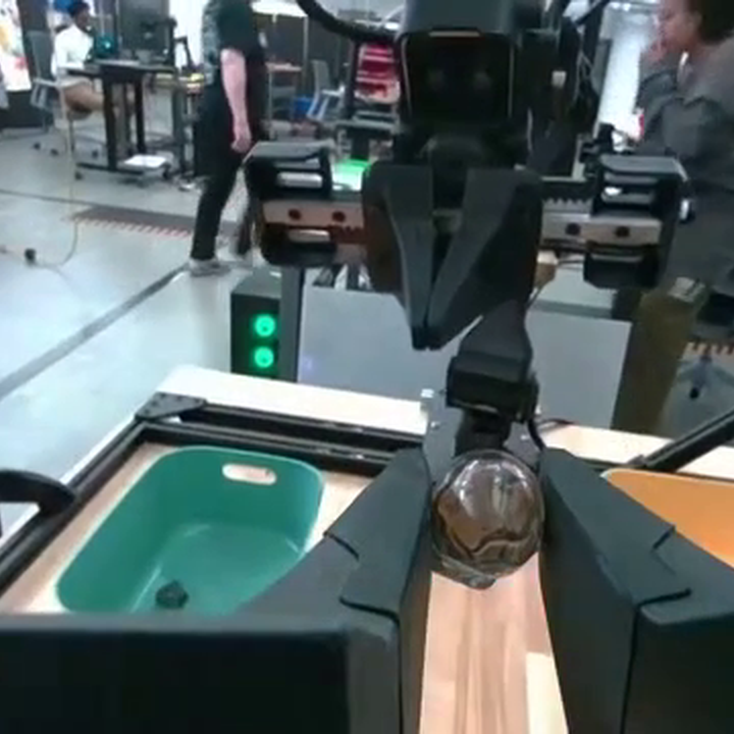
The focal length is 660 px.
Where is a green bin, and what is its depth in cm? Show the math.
Location: (200, 539)
Opposite edges: (99, 530), (309, 533)
Apparent size = √((309 - 99)² + (533 - 530)²) = 210 px
Actual size ≈ 17.0 cm
Depth = focal length × actual size / apparent size = 660 × 17.0 / 210 = 53.4 cm
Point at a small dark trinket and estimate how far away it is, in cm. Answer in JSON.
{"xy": [174, 598], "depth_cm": 51.3}
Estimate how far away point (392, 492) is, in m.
0.087
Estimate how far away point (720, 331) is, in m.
2.701
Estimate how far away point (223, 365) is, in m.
2.949
